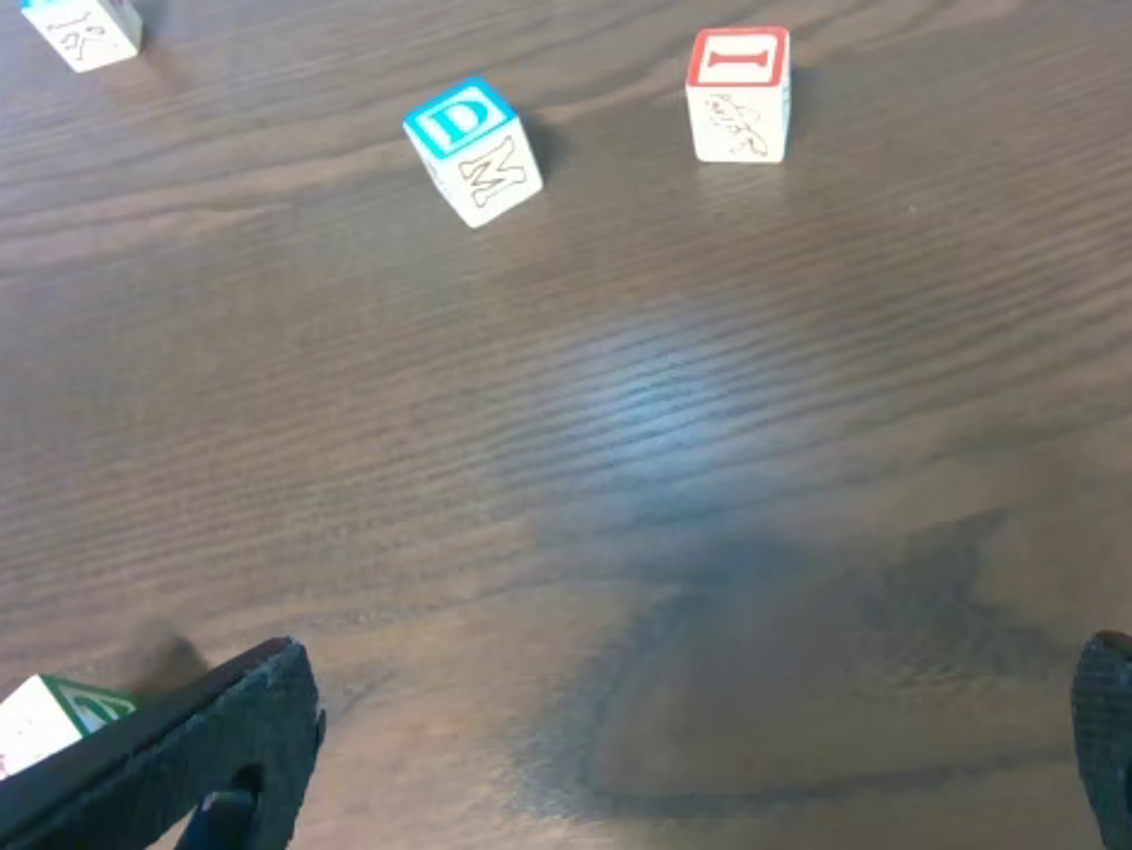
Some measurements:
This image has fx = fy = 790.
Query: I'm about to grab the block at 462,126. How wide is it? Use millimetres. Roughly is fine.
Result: Maybe 32 millimetres.
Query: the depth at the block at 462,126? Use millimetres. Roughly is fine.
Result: Looks like 247 millimetres.
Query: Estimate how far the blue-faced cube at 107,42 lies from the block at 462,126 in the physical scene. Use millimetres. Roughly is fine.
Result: Around 219 millimetres.
